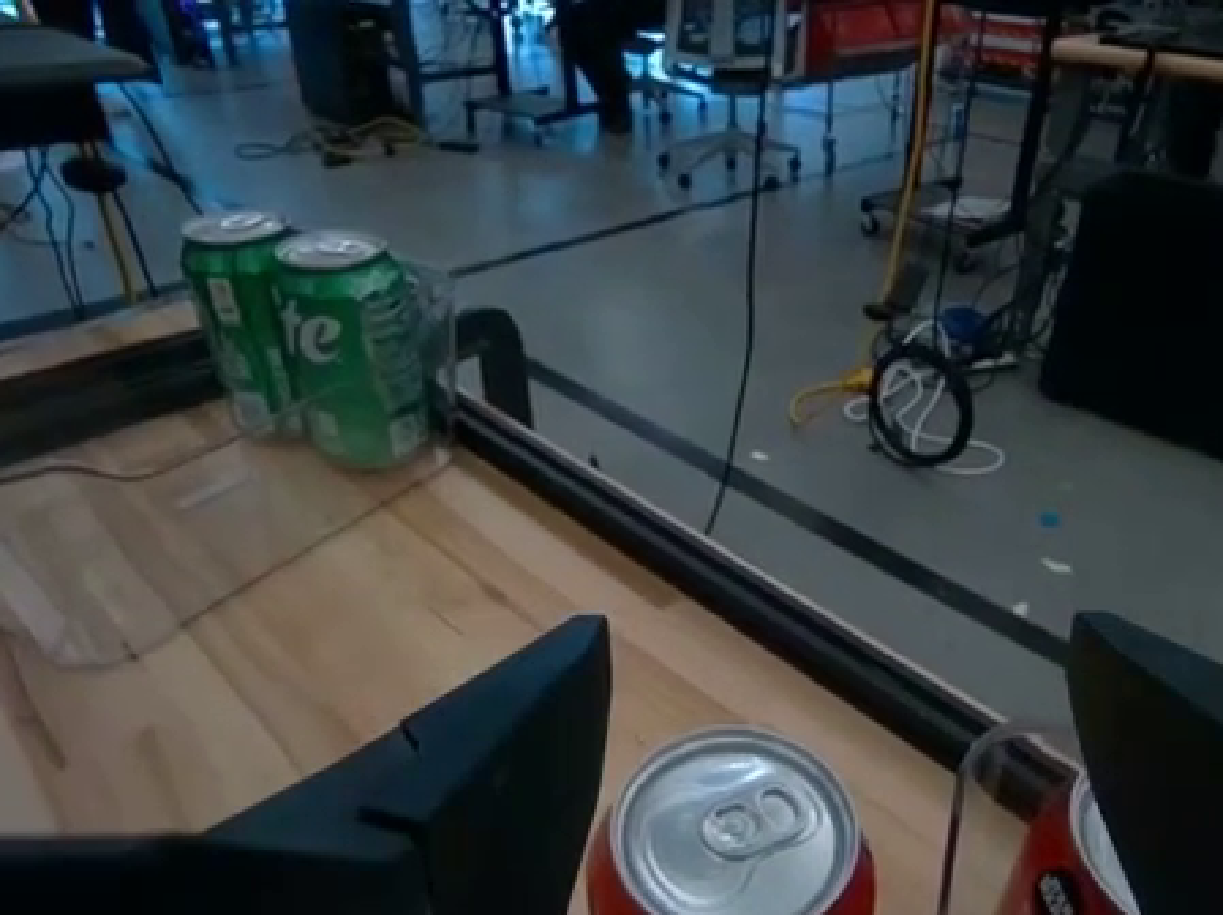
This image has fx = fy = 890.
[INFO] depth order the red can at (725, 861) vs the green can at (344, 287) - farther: green can
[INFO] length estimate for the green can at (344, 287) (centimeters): 12.9
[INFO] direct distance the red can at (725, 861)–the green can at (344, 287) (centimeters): 37.8
